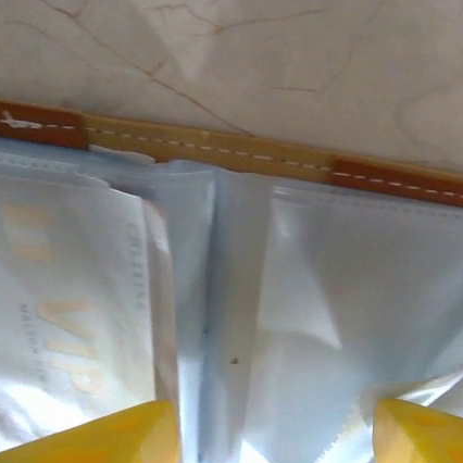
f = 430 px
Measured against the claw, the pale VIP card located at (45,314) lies left.
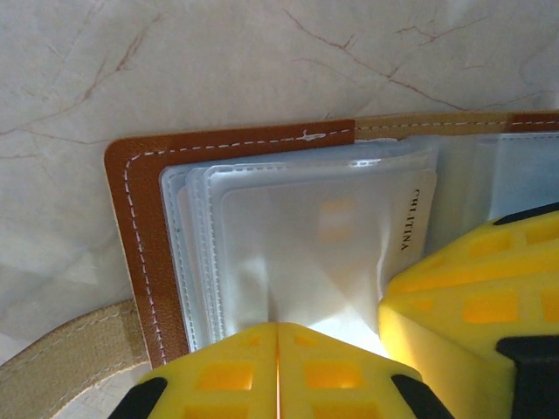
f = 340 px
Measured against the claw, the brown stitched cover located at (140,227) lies left.
